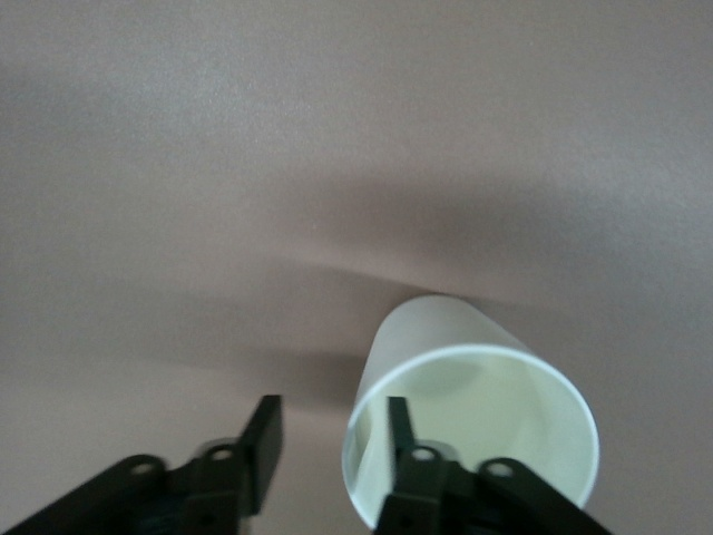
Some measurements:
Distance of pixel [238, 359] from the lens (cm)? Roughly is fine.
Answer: ~21 cm
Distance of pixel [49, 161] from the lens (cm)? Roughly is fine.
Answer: ~19 cm
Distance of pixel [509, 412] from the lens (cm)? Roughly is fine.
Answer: ~18 cm
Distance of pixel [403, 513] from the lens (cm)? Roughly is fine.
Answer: ~9 cm
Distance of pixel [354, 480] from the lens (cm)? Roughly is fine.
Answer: ~13 cm
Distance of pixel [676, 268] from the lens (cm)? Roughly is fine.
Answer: ~20 cm
